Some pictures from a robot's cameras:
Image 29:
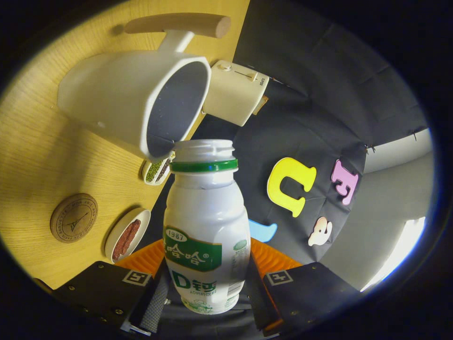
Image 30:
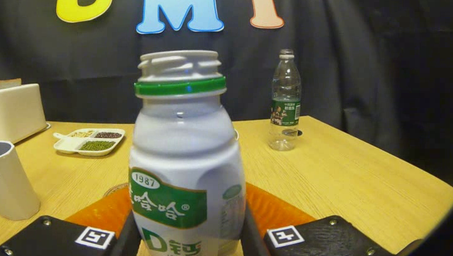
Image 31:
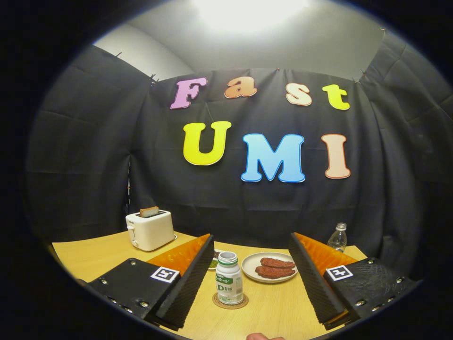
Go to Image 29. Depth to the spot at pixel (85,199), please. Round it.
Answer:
Around 15 centimetres
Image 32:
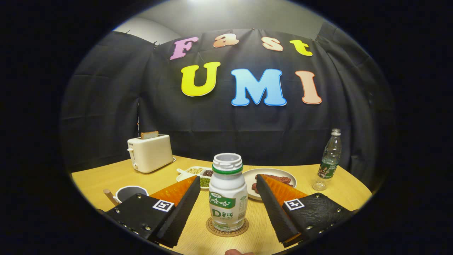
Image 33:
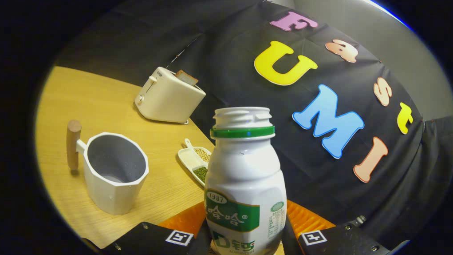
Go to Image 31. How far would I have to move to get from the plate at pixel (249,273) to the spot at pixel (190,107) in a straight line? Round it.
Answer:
Around 116 centimetres
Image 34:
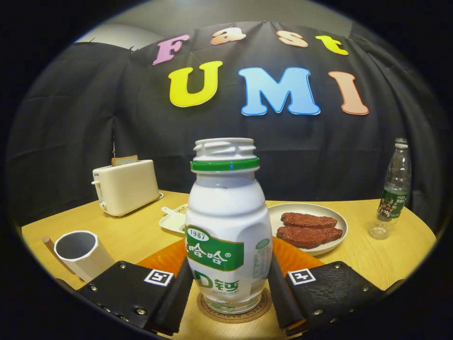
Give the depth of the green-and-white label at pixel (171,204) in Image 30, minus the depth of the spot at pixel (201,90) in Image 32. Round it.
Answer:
-66 centimetres
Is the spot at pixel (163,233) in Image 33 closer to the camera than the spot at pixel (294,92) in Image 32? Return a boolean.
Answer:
True
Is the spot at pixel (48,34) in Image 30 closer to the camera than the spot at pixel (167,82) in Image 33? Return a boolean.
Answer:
False
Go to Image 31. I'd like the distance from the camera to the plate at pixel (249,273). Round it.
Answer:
Around 39 centimetres
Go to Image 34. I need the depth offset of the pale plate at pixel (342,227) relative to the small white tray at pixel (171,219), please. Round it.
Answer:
Around -13 centimetres
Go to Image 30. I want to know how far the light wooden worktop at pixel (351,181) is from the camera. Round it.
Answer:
Around 28 centimetres
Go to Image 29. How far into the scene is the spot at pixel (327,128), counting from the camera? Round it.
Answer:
Around 93 centimetres
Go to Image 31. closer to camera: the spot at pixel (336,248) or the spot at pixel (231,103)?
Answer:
The spot at pixel (336,248)
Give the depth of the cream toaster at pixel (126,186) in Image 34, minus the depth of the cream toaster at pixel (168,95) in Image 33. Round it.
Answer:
-9 centimetres
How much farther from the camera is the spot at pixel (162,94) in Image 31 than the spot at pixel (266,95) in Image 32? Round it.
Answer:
49 centimetres
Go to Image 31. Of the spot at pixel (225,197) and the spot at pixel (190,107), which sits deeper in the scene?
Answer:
The spot at pixel (190,107)
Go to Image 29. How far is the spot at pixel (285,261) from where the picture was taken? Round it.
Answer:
Around 9 centimetres
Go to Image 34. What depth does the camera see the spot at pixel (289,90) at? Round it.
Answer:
Around 54 centimetres
